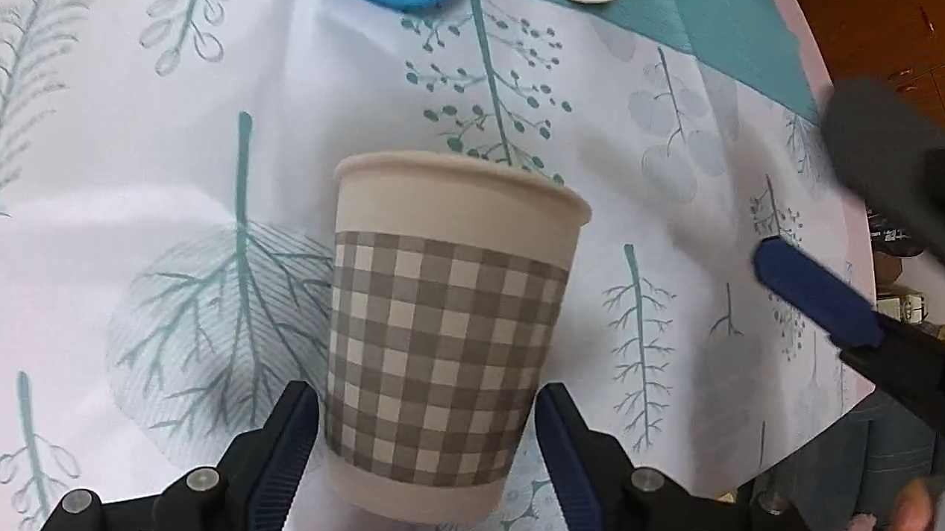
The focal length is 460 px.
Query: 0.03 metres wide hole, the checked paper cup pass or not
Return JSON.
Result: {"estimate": false}
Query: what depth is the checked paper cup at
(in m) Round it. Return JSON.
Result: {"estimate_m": 0.10}
